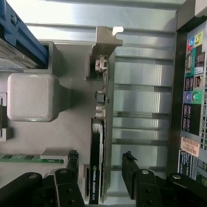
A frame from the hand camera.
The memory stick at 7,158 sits 21 centimeters from the camera.
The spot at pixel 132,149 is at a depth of 25 centimeters.
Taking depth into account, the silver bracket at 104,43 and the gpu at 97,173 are 12 centimeters apart.
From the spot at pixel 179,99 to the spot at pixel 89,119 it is 13 centimeters.
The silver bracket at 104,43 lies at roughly 12 centimeters from the camera.
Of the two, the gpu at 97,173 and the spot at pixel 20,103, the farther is the gpu at 97,173.
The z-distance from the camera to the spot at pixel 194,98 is 21 centimeters.
